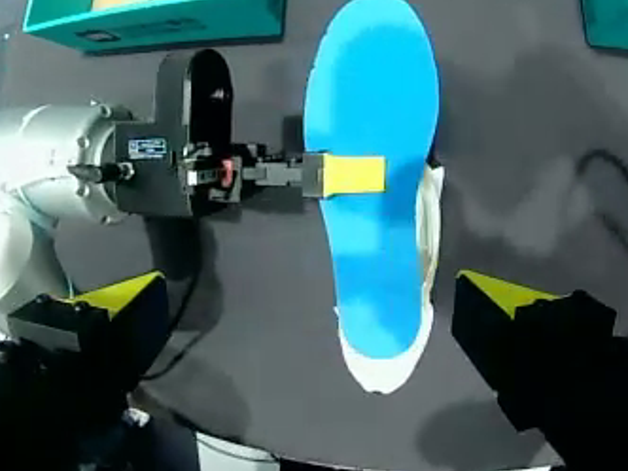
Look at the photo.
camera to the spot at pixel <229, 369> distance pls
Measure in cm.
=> around 56.2 cm
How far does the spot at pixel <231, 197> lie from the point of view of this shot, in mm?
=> around 244 mm
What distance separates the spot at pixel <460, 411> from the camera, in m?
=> around 0.490 m
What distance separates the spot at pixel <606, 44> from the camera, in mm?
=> around 355 mm
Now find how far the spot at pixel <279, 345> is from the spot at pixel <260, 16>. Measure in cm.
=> around 42.0 cm
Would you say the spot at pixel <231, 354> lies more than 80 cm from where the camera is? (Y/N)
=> N
